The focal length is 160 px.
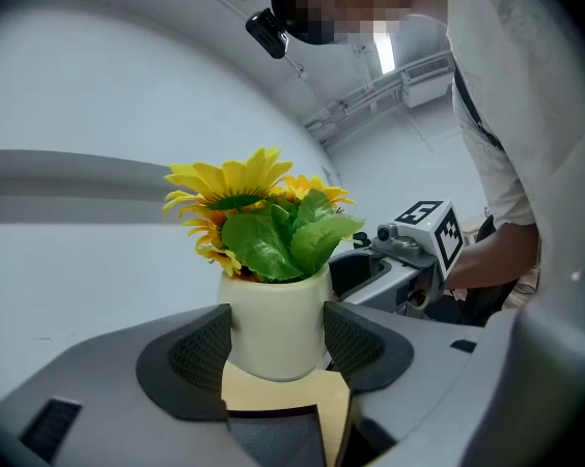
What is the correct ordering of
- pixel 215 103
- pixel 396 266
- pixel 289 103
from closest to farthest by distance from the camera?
pixel 396 266 < pixel 215 103 < pixel 289 103

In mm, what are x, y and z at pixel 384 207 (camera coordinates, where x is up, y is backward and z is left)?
(460, -2647, -1684)

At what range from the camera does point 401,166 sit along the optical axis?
95.34 inches

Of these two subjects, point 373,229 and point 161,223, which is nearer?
point 161,223

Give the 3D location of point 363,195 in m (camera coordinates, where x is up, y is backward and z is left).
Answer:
(0.727, -2.845, -1.374)

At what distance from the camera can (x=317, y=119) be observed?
7.597ft

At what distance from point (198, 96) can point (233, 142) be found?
0.364 meters

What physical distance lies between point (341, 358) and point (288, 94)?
2.563 meters

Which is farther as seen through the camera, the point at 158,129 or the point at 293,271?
the point at 158,129

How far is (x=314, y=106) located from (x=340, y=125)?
91.4 centimetres

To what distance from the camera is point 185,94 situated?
537mm

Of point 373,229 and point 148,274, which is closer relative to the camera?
point 148,274

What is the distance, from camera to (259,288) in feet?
0.274

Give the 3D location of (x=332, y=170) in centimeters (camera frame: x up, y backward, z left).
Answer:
(121.7, -286.0, -78.4)

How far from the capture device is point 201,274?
587mm

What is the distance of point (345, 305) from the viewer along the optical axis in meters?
0.084

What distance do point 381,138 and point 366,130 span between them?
344 mm

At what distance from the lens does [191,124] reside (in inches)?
21.35

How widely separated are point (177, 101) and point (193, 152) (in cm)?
33.5

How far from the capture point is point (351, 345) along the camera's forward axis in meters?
0.068

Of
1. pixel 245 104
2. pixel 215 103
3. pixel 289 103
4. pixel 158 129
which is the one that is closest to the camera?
pixel 158 129

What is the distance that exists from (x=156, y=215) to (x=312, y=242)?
67.5 centimetres

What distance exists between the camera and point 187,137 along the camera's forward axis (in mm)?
513
